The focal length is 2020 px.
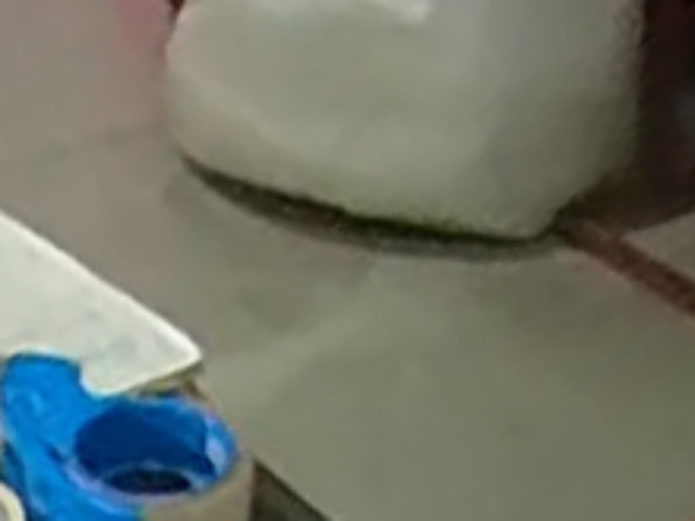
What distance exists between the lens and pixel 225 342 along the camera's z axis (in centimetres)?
253.3

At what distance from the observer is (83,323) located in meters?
1.170

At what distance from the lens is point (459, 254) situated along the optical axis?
2991 millimetres

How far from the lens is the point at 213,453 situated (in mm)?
986

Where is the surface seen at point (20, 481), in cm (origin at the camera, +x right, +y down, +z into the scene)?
(-15.9, 10.9, 97.9)

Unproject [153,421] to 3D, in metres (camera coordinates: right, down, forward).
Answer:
(-0.094, 0.078, 0.974)

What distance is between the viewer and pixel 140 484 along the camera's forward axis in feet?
3.197

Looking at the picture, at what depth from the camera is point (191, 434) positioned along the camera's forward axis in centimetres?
98.2

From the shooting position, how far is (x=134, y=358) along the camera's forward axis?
113.9cm

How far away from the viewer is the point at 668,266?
2.705 meters

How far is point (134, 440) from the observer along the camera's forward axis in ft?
3.182
